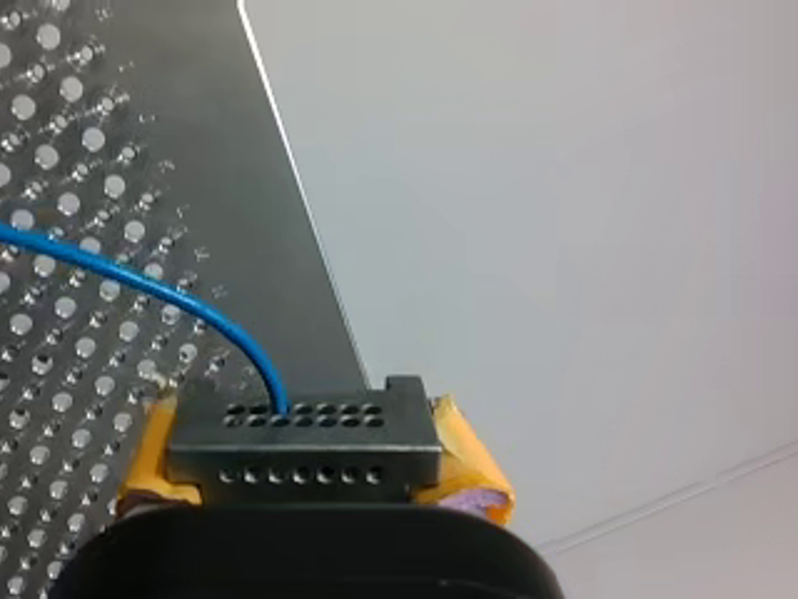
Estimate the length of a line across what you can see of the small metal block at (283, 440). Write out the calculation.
True size ~ 4.0 cm
Edge pixels: (170, 442), (437, 438)
Size in pixels = sqrt((437 - 170)**2 + (442 - 438)**2) = 267 px
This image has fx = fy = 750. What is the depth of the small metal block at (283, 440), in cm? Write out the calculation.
Depth = focal length * true size / size in pixels = 750 * 4.0 / 267 = 11.2 cm
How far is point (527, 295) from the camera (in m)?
1.020
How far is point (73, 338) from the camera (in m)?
0.330
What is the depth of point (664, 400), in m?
1.157
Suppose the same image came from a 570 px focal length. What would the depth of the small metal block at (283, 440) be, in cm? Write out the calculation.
Depth = focal length * true size / size in pixels = 570 * 4.0 / 267 = 8.5 cm
